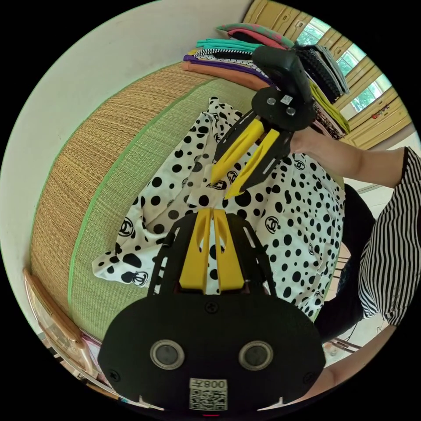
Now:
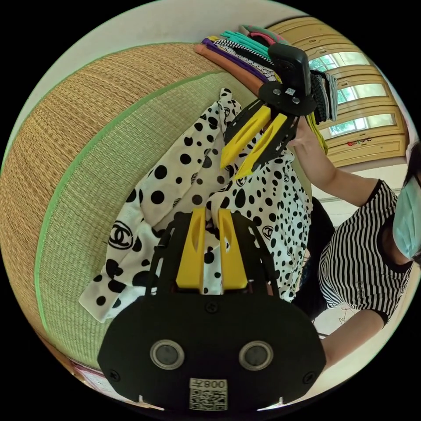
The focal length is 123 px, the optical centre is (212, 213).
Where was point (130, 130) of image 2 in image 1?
[135, 156]
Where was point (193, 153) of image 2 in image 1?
[184, 162]
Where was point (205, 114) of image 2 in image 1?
[194, 126]
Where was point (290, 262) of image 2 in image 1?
[316, 263]
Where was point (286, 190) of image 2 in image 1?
[303, 179]
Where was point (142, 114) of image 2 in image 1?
[142, 142]
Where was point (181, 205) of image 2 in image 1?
[174, 205]
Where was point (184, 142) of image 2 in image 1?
[175, 155]
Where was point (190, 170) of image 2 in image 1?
[181, 176]
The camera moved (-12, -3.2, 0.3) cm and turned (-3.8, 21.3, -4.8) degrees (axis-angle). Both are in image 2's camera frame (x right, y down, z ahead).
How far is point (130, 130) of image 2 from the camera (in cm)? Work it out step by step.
In image 1: (135, 156)
Lens distortion: too large to triangulate
Depth by eye ≈ 16.5 cm
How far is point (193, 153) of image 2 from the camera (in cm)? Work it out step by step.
In image 1: (184, 162)
Lens distortion: too large to triangulate
Depth by eye ≈ 23.5 cm
